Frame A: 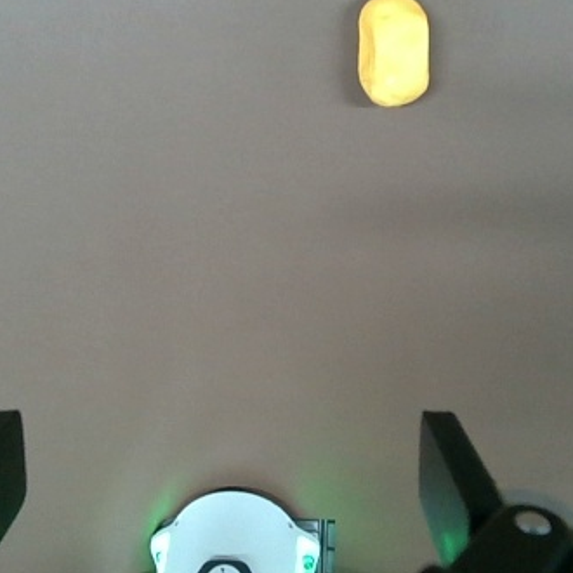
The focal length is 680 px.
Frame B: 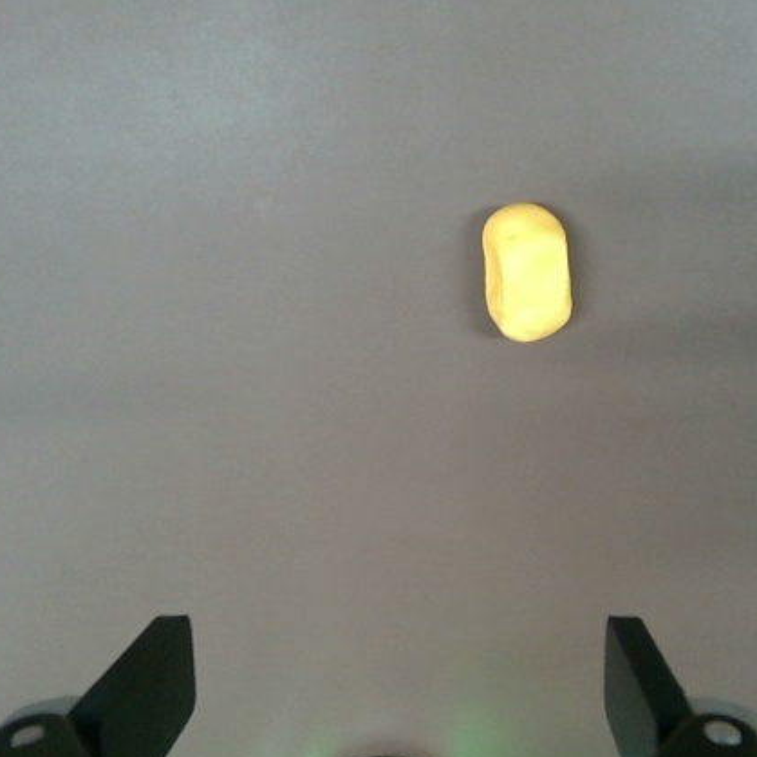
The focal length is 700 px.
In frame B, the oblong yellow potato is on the right.
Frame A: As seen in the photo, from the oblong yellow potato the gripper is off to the left.
